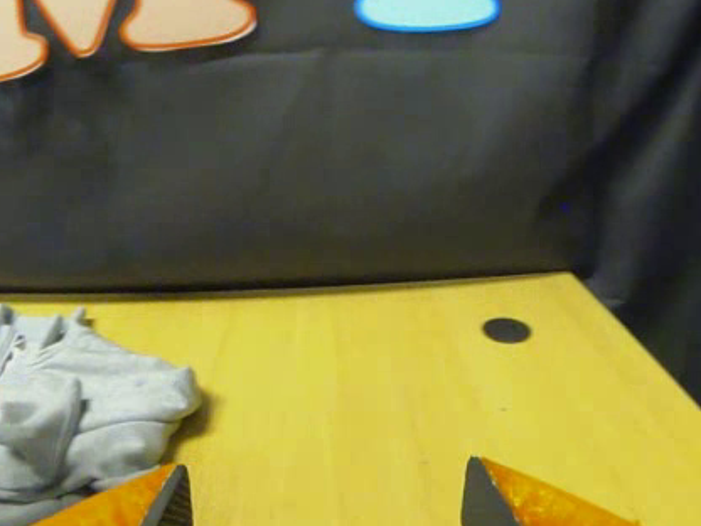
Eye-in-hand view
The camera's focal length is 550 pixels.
which farther the surface at x=10, y=383 or the sweatshirt seen at x=21, y=437: surface at x=10, y=383
the surface at x=223, y=203 depth estimate (centimetres): 66
the surface at x=563, y=37 camera range (centimetres): 60
the surface at x=449, y=407 depth value (centimetres): 47
the surface at x=76, y=10 camera depth (centimetres): 52
distance between the sweatshirt seen at x=21, y=437 and the surface at x=223, y=203 (centimetres): 42
